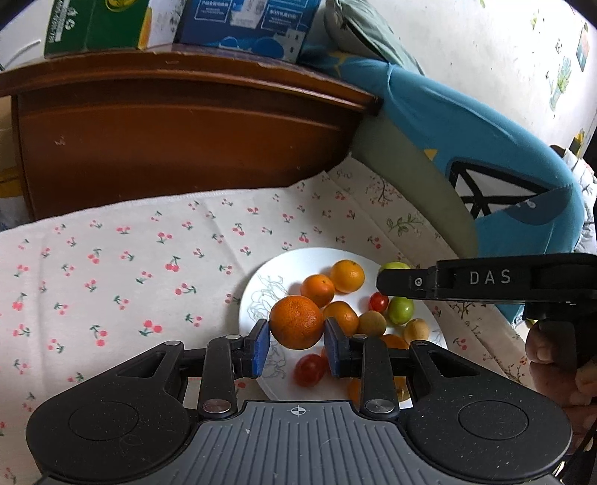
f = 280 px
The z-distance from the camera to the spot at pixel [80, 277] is 7.3 inches.
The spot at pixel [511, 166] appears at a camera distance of 7.9 inches.
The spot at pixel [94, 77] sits 6.7 inches from the camera.
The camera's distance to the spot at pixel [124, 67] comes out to 7.1 inches.
